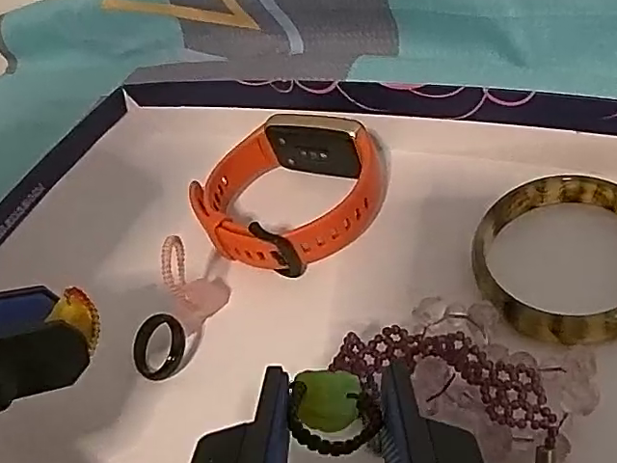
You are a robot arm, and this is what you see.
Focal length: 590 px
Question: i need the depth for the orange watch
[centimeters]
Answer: 22.4 centimeters

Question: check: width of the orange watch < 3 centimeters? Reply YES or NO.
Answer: NO

